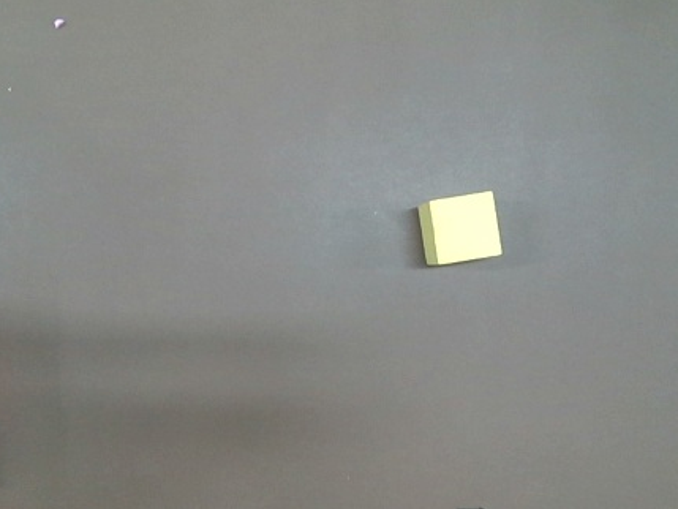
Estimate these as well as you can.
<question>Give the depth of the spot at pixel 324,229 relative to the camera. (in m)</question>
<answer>0.619 m.</answer>
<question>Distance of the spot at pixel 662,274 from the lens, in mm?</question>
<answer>626 mm.</answer>
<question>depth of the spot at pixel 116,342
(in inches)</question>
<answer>24.3 in.</answer>
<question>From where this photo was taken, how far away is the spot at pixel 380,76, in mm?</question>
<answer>619 mm.</answer>
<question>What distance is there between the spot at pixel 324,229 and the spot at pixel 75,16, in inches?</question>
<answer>12.8 in.</answer>
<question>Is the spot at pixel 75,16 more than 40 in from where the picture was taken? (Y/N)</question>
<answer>N.</answer>
